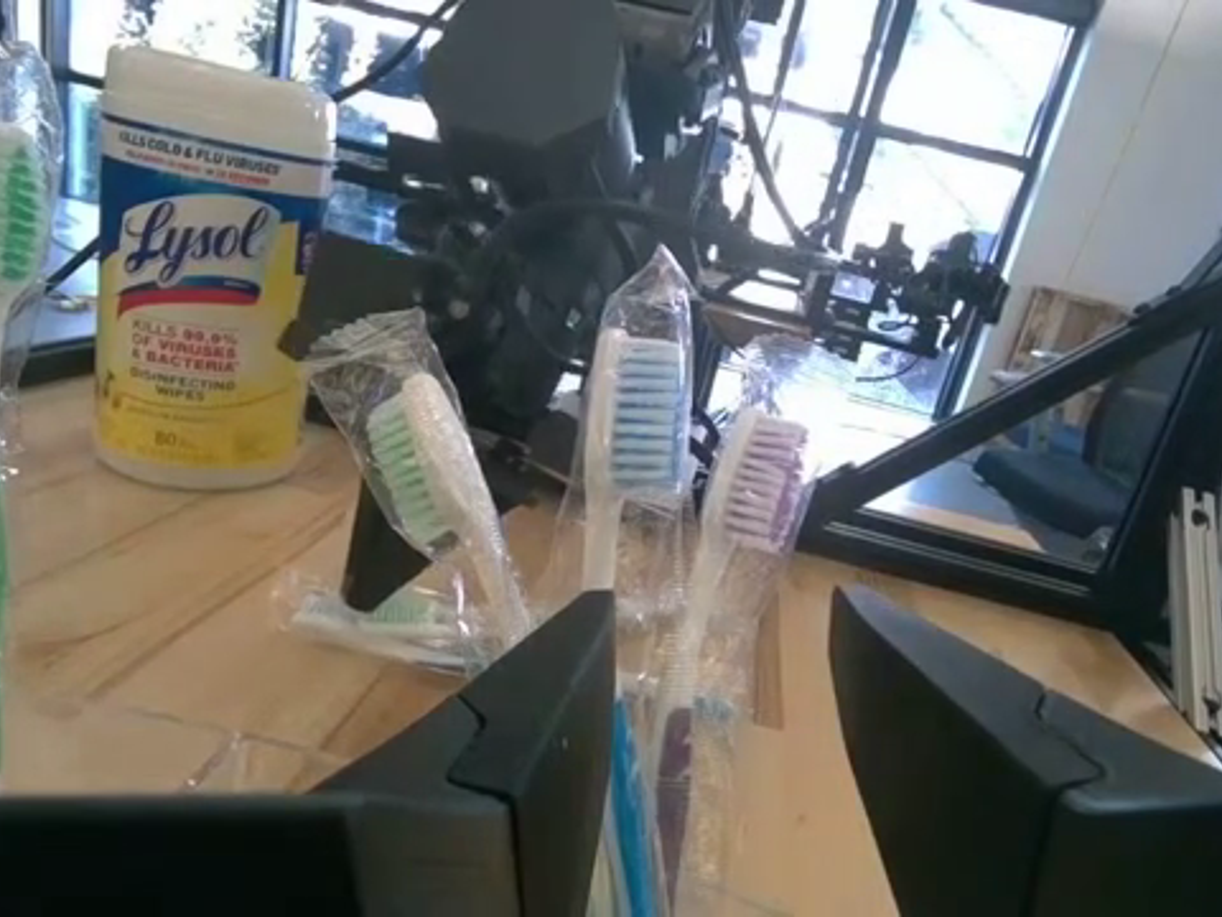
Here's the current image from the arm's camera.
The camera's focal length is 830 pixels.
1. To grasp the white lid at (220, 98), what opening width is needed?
about 4 cm
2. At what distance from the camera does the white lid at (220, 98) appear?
about 38 cm
